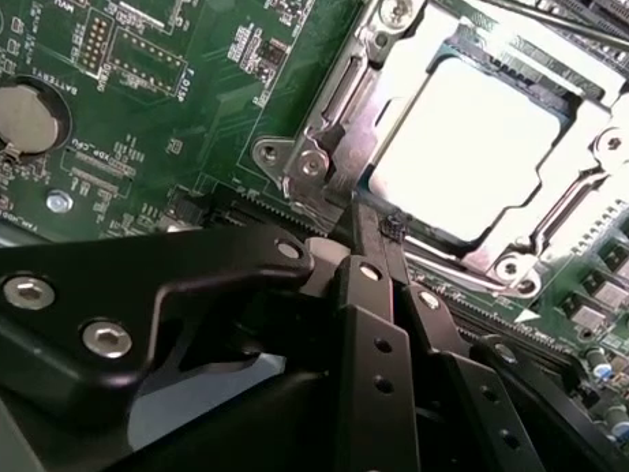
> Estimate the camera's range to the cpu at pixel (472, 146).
14.8 centimeters.
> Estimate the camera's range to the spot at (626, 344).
18.5 centimeters.
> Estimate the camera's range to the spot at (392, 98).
14.4 centimeters.
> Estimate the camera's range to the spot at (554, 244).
16.8 centimeters.
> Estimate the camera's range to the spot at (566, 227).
16.2 centimeters.
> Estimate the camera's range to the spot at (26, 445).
6.3 centimeters.
